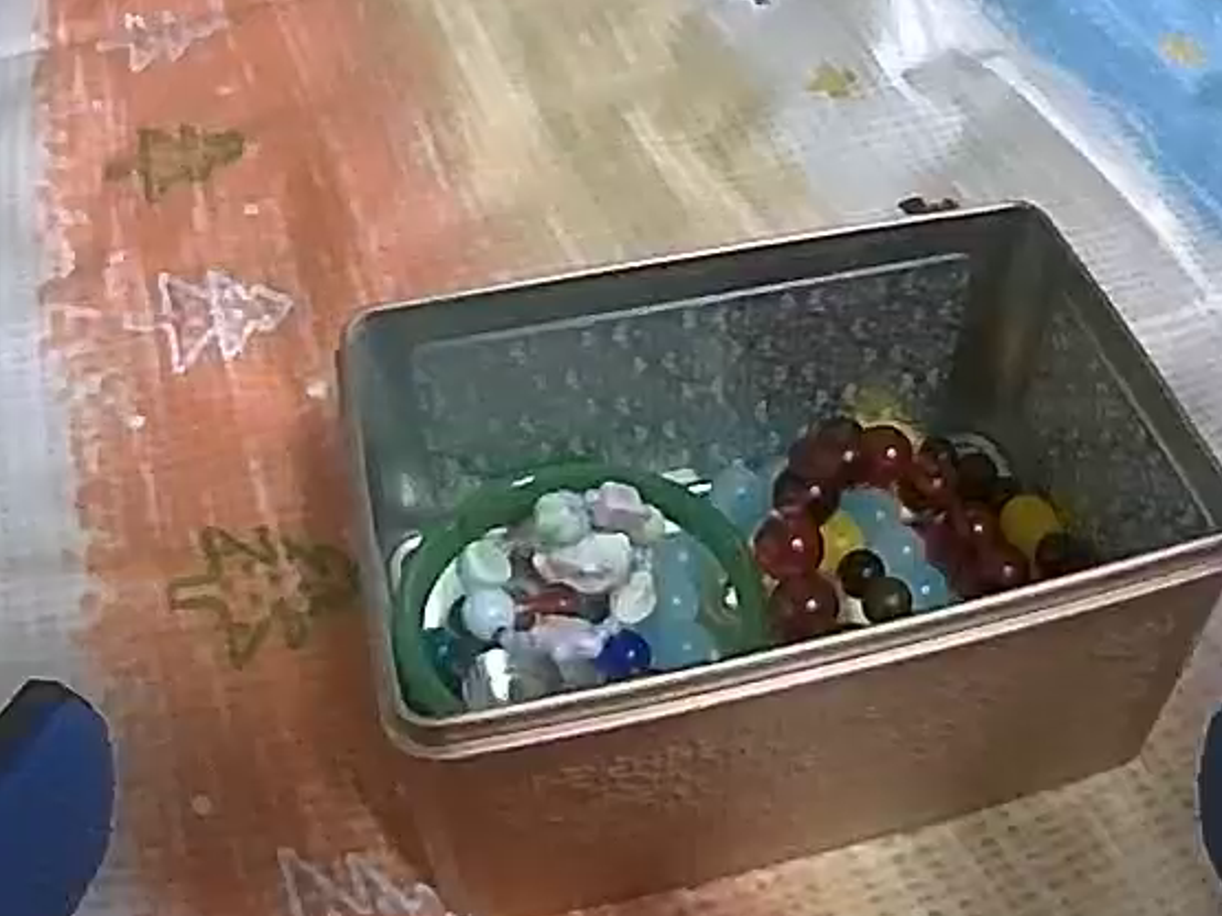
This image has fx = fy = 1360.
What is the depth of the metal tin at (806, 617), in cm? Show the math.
True size: about 11.4 cm
Edge pixels: (743, 248), (845, 845)
Size in pixels = sqrt((845 - 743)^2 + (845 - 248)^2) = 606 px
Distance = focal length * true size / size in pixels = 1360 * 11.4 / 606 = 25.6 cm
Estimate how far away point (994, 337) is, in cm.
28.5
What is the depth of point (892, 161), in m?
0.385
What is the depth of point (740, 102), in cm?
40.1
